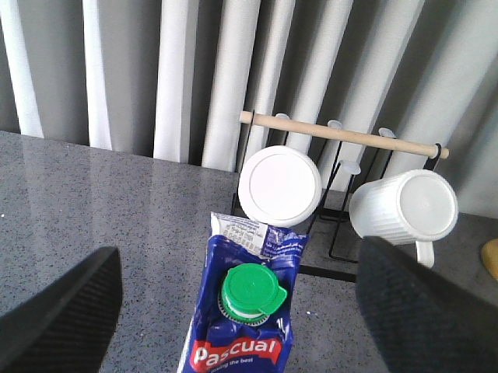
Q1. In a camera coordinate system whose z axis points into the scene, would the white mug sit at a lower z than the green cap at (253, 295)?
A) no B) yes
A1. A)

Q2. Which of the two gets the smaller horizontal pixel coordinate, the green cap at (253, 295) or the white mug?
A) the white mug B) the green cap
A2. B)

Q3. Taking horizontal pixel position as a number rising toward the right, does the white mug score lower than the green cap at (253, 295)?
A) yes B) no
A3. B)

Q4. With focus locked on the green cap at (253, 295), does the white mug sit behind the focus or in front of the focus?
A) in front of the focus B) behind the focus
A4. B)

